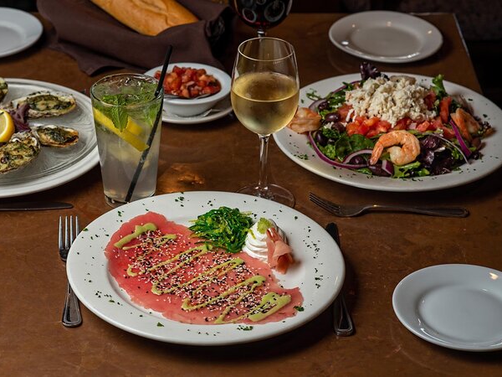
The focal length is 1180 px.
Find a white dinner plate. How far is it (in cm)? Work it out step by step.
Location: (181, 211)
Opposite edges: (69, 271), (342, 264)
Apparent size = sqrt((342 - 69)^2 + (271 - 264)^2) = 273 px
True size ≈ 30.7 cm
Depth = focal length * true size / apparent size = 1180 * 30.7 / 273 = 132.7 cm
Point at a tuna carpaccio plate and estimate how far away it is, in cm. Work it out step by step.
Location: (172, 300)
Opposite edges: (67, 267), (343, 277)
Apparent size = sqrt((343 - 67)^2 + (277 - 267)^2) = 276 px
True size ≈ 30.9 cm
Depth = focal length * true size / apparent size = 1180 * 30.9 / 276 = 132.1 cm
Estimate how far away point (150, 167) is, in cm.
147.4
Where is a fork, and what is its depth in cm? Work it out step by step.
Location: (385, 208)
Opposite edges: (309, 199), (468, 213)
Apparent size = sqrt((468 - 309)^2 + (213 - 199)^2) = 160 px
True size ≈ 19.9 cm
Depth = focal length * true size / apparent size = 1180 * 19.9 / 160 = 146.8 cm
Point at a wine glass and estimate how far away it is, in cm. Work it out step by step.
Location: (264, 100)
Opposite edges: (263, 37), (268, 198)
Apparent size = sqrt((268 - 263)^2 + (198 - 37)^2) = 161 px
True size ≈ 19.1 cm
Depth = focal length * true size / apparent size = 1180 * 19.1 / 161 = 140.0 cm
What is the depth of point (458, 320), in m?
1.278
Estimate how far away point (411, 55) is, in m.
1.872
